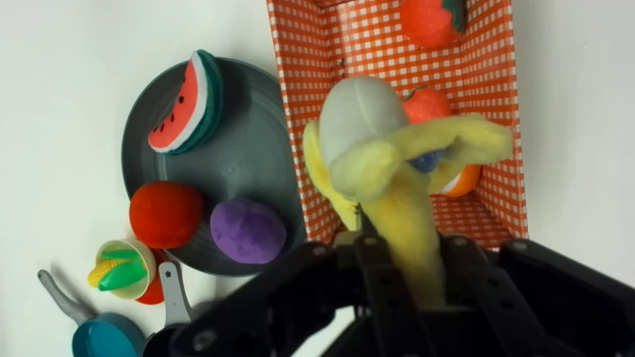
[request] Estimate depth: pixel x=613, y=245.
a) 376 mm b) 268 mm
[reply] a)
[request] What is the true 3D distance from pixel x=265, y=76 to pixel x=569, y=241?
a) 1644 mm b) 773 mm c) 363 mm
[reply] c)
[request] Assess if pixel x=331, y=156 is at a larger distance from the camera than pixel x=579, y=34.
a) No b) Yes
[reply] a)
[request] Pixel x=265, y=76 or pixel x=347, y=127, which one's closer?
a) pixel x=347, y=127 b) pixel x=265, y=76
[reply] a)
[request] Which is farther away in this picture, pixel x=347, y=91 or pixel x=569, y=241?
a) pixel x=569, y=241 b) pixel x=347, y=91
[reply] a)
